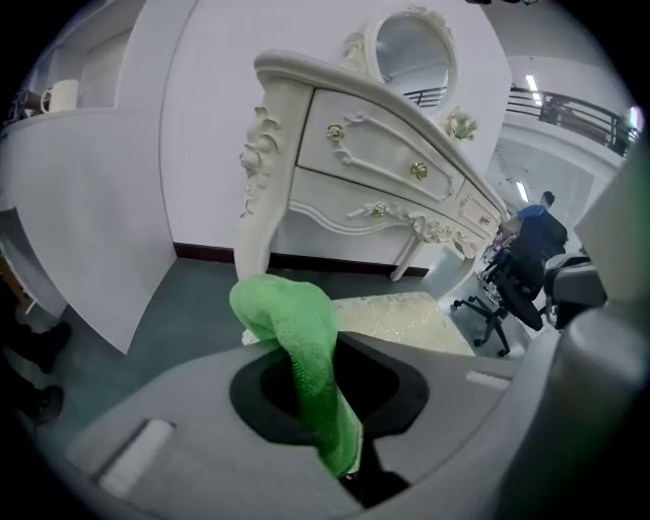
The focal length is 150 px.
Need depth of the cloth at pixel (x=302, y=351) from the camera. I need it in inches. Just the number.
2.9
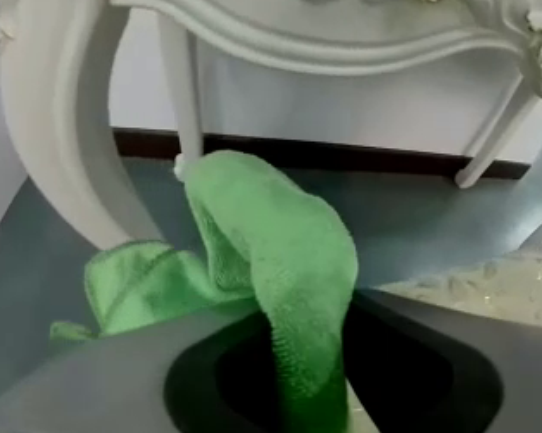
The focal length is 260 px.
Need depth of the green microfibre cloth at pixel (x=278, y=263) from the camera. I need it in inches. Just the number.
3.5
